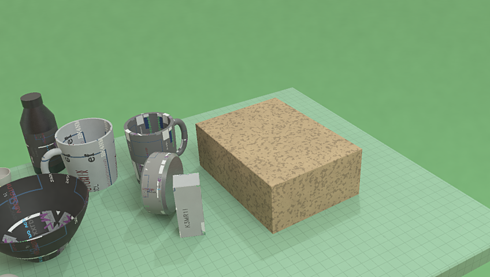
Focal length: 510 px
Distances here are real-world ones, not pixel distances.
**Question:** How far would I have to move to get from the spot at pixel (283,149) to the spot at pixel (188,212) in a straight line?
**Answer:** 157 millimeters.

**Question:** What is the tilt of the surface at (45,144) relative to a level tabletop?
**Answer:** 90°.

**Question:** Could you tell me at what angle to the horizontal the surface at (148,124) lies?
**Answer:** 88°.

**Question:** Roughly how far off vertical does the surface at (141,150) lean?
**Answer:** 2°.

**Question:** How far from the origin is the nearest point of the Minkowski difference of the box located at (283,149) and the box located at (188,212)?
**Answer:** 61 millimeters.

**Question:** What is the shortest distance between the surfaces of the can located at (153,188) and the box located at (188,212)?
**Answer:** 13 millimeters.

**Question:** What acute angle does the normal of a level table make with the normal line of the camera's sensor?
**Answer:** 60°.

